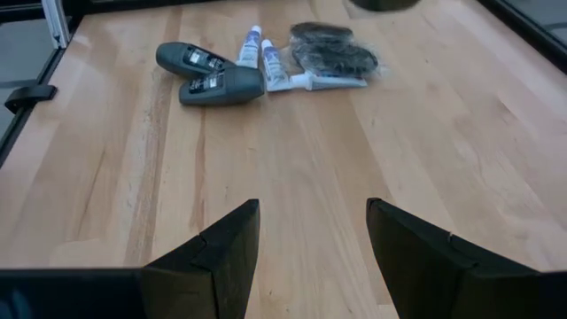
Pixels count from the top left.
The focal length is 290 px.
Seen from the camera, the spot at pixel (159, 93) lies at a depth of 39.3 cm.
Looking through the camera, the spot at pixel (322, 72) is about 37.7 cm away.
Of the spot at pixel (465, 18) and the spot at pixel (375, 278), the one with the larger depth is the spot at pixel (465, 18).
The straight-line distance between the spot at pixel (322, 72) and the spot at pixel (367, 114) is 8.2 cm.
